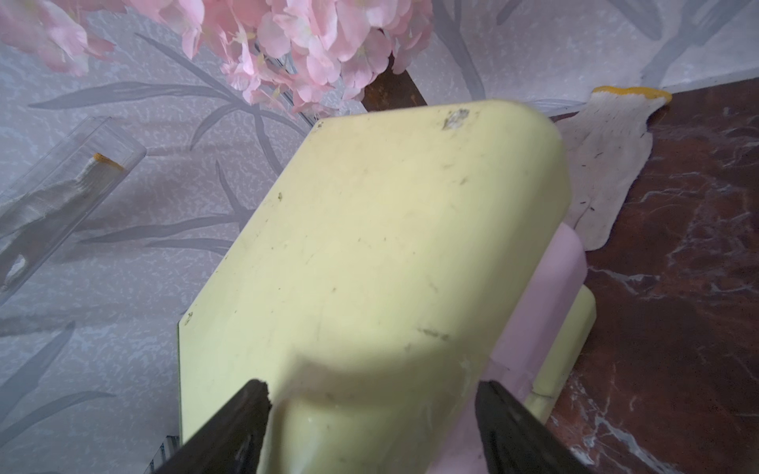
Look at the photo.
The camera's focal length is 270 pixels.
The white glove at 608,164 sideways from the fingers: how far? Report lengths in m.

right by 0.257

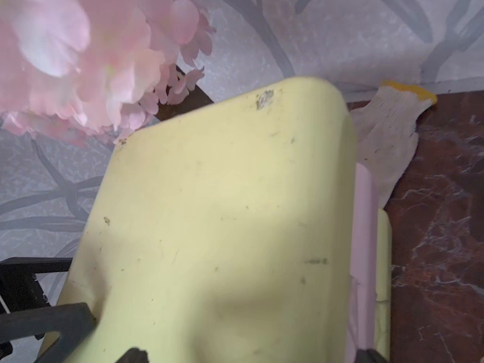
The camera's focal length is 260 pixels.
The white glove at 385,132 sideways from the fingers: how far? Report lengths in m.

right by 0.173

